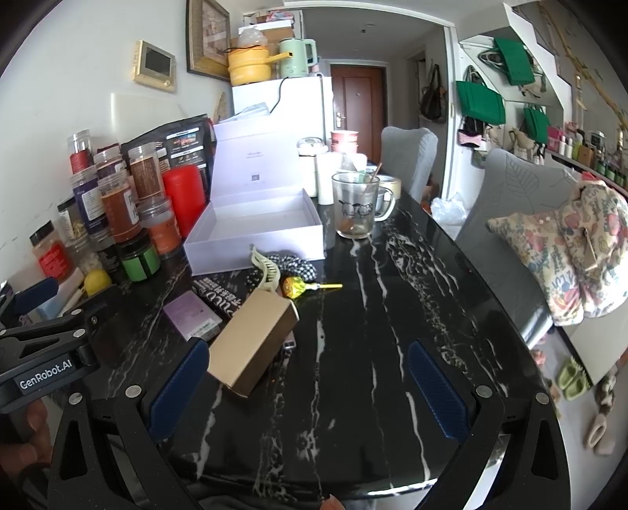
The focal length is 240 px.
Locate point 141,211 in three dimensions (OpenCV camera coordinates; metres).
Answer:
(-0.307, -0.104, 0.359)

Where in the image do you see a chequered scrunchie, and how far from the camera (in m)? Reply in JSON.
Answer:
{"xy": [296, 267], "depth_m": 0.331}

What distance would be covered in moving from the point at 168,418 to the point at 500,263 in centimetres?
60.6

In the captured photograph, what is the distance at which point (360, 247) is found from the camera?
41.7 cm

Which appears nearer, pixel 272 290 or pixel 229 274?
pixel 272 290

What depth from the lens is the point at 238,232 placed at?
0.485 m

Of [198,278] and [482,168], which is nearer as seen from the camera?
[198,278]

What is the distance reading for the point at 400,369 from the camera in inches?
8.50

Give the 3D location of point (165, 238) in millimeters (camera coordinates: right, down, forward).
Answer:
(-277, -57, 405)

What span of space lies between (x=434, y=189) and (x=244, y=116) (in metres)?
1.998

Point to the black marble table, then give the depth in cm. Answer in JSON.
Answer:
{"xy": [373, 353], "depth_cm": 23.6}

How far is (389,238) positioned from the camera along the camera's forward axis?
17.21 inches

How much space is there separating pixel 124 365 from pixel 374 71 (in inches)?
173.87

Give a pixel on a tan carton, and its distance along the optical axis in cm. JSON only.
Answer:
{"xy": [253, 337], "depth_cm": 20.7}

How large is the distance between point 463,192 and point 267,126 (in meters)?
1.999

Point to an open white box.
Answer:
[255,232]

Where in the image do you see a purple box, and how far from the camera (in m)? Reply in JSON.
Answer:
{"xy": [192, 316], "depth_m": 0.272}

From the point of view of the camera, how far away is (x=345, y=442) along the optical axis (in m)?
0.161

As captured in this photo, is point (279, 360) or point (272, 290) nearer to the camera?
point (279, 360)

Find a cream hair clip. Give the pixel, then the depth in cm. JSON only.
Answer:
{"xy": [267, 269], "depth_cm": 31.5}

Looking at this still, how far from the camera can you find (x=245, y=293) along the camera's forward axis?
1.084ft

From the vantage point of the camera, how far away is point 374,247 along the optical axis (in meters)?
0.414

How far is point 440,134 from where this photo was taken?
175.9 centimetres
